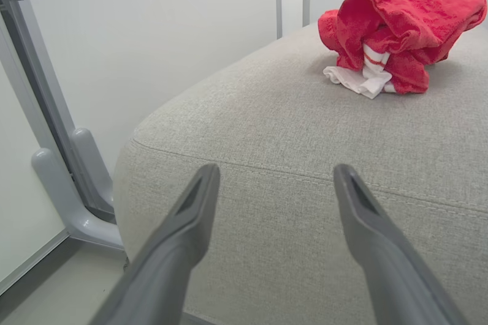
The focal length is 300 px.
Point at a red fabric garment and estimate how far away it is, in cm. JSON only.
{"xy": [402, 27], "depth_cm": 28.1}
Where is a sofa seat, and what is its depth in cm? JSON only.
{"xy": [476, 125], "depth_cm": 25.9}
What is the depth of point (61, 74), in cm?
50.4
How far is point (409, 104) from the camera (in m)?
0.29
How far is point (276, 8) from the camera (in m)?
1.30
